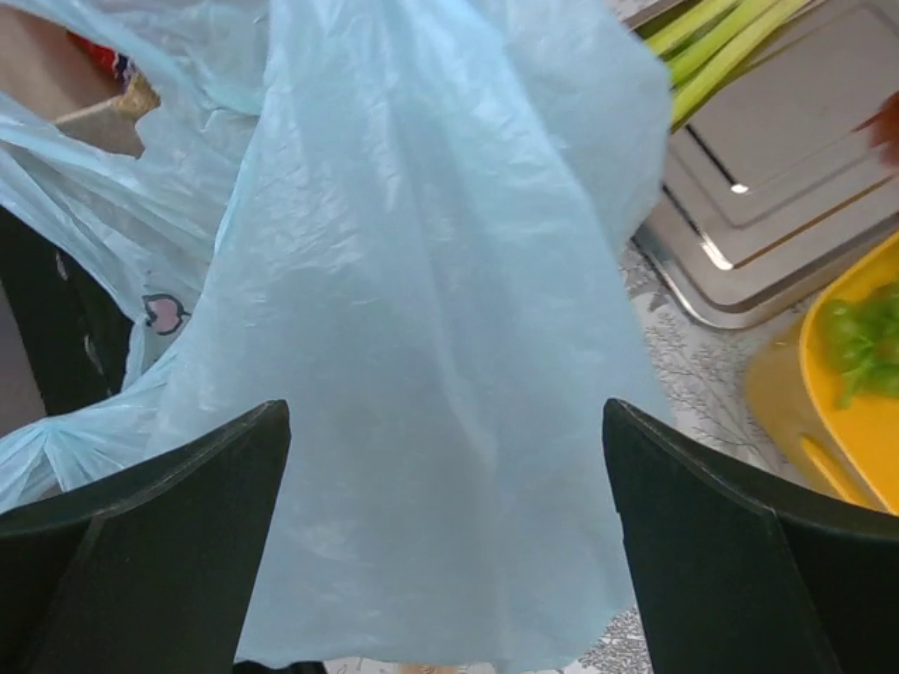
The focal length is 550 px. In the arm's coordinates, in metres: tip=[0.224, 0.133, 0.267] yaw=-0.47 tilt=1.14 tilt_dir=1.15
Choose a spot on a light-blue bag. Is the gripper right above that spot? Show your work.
Light-blue bag: pixel (451, 167)
Where the gripper would land: (461, 432)
Error right in the picture ≈ 0.001 m
Error up in the picture ≈ 0.079 m
Picture right, in the arm's axes = (cos(yaw), sin(yaw)) = (cos(-0.47), sin(-0.47)) = (0.892, -0.453)
Picture up, in the arm's axes = (-sin(yaw), cos(yaw)) = (0.453, 0.892)
Move = error right * picture right + error up * picture up = 0.001 * (0.892, -0.453) + 0.079 * (0.453, 0.892) = (0.037, 0.070) m
Target = tip + move = (0.224, 0.133) + (0.037, 0.070) = (0.261, 0.203) m
Distance to move = sqrt(0.037^2 + 0.070^2) = 0.079 m
Lined up (within 0.02 m)? 0.079 >= 0.02, so no
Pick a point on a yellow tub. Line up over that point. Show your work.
Yellow tub: pixel (797, 392)
Where the gripper would land: (461, 432)
Error right in the picture ≈ 0.163 m
Error up in the picture ≈ 0.029 m
Picture right, in the arm's axes = (cos(yaw), sin(yaw)) = (cos(-0.47), sin(-0.47)) = (0.892, -0.453)
Picture up, in the arm's axes = (-sin(yaw), cos(yaw)) = (0.453, 0.892)
Move = error right * picture right + error up * picture up = 0.163 * (0.892, -0.453) + 0.029 * (0.453, 0.892) = (0.159, -0.048) m
Target = tip + move = (0.224, 0.133) + (0.159, -0.048) = (0.383, 0.085) m
Distance to move = sqrt(0.159^2 + (-0.048)^2) = 0.166 m
Lined up before the move (within 0.02 m)? 0.166 >= 0.02, so no
